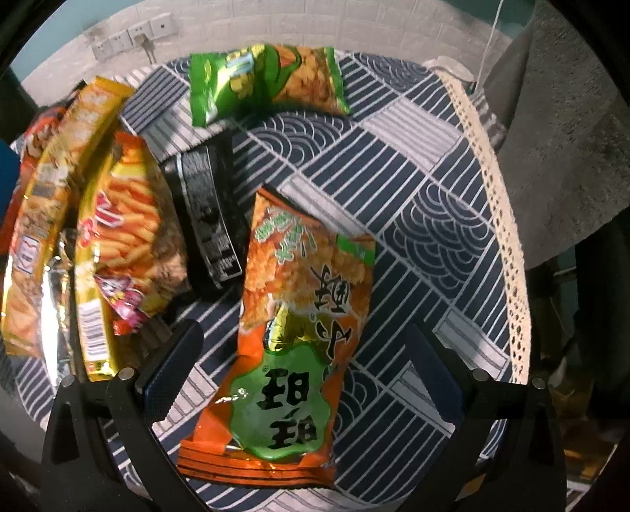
In this picture, how far from the camera is the black packet near [209, 216]? I need it in m. Round it. Reply in plain English. -> The black packet near [209, 216] has a depth from the camera of 0.13 m.
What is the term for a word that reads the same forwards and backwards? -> A palindrome
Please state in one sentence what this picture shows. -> The picture shows several colourful snack packets lying on a table covered with a patterned navy and white cloth, viewed from above a gripper.
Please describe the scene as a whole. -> A navy and white patterned cloth with a cream lace edge covers a surface on which several packets, in orange, green, yellow and black, are spread out. Dark gripper fingers enter from the lower part of the view. A pale brick-patterned wall with sockets is visible behind, and a grey fabric item is on the right.
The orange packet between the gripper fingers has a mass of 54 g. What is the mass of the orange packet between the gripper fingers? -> 54 g
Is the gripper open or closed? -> Open
